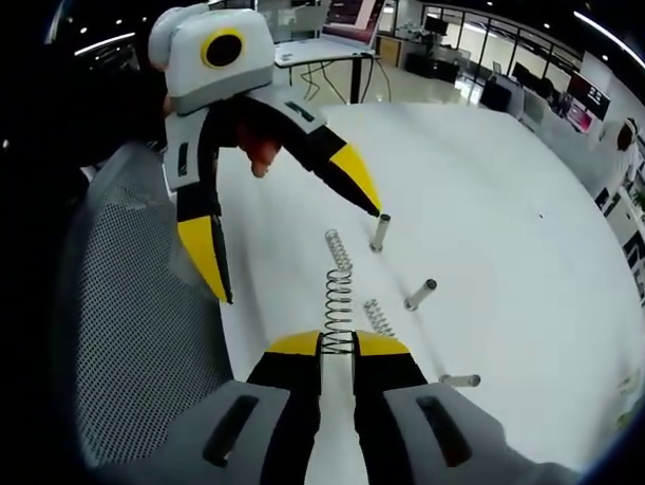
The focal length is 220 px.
Prompt: Is the spot at <171, 262> nearer to the point the photo was taken from than the spot at <322, 424>? (Y/N)
Response: N

Prompt: Is the camera more than 9 cm away from the spot at <330, 377>? (Y/N)
Response: Y

Prompt: Judging by depth only, is the spot at <353, 100> nearer to the viewer than the spot at <157, 285>? (Y/N)
Response: N

Prompt: Could you estimate how far the spot at <153, 216> is from the camera in centimeters? Reply in plain English.
Response: From the lens, the spot at <153, 216> is about 21.3 cm away.

Prompt: Distance of the spot at <436, 185> from the lens in centimeters? Reply in plain English.
Response: The spot at <436, 185> has a depth from the camera of 33.8 cm.

Prompt: Please give distance of the spot at <153, 216> from the spot at <353, 100>. Use centimeters. Reply in plain English.
Response: The real-world distance between the spot at <153, 216> and the spot at <353, 100> is approximately 81.8 cm.

Prompt: how far between the spot at <171, 262> and the spot at <330, 377>
Use centimeters. Reply in plain English.
Response: Measured point to point, the spot at <171, 262> and the spot at <330, 377> are 21.7 cm apart.

